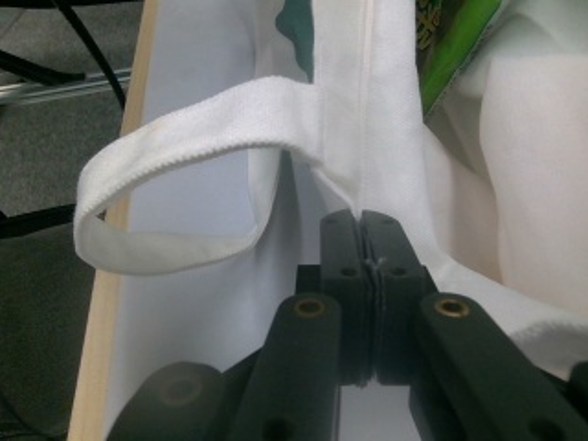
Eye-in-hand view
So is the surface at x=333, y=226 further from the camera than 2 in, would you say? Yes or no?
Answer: Yes.
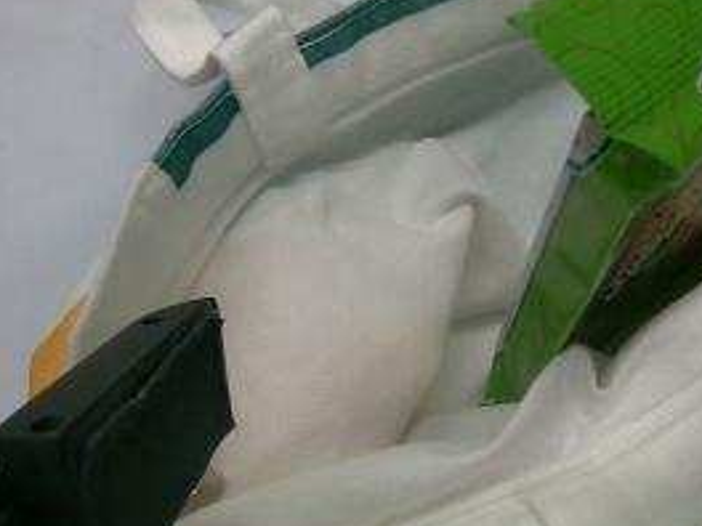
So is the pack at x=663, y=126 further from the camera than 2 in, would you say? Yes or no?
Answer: Yes.
